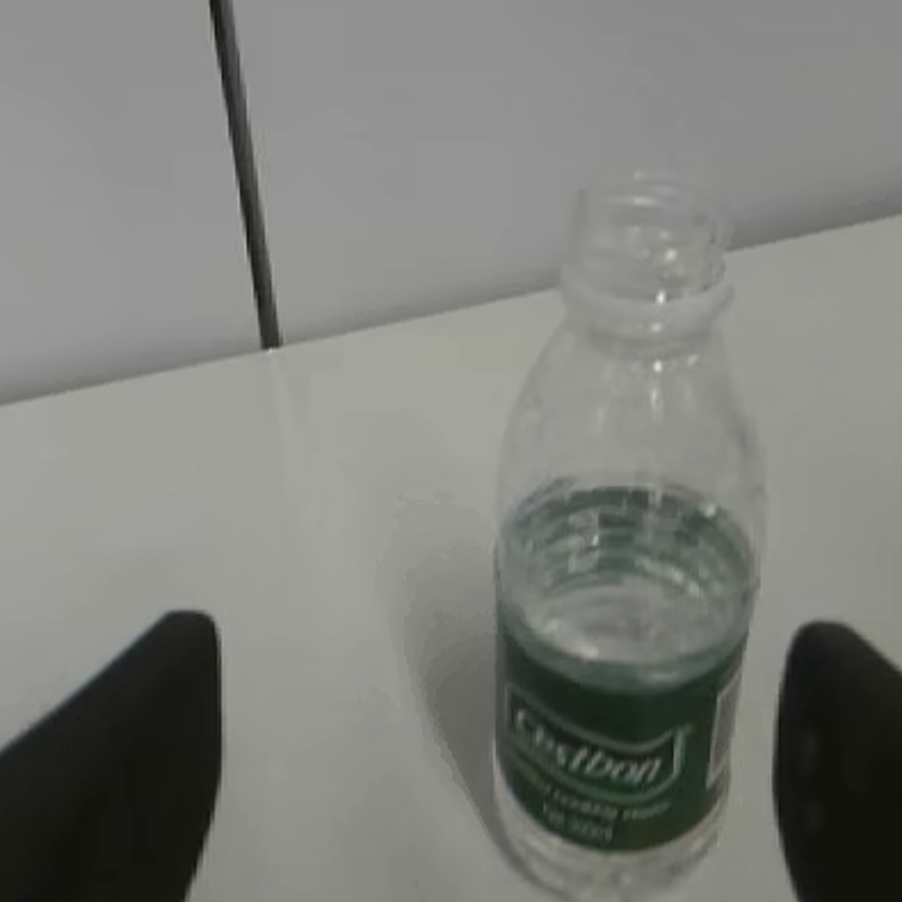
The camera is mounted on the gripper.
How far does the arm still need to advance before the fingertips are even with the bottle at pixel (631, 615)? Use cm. 9.4
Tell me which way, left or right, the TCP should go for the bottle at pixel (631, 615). right
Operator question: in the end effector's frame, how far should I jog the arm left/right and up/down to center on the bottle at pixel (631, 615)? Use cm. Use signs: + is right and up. (2.6, -5.5)
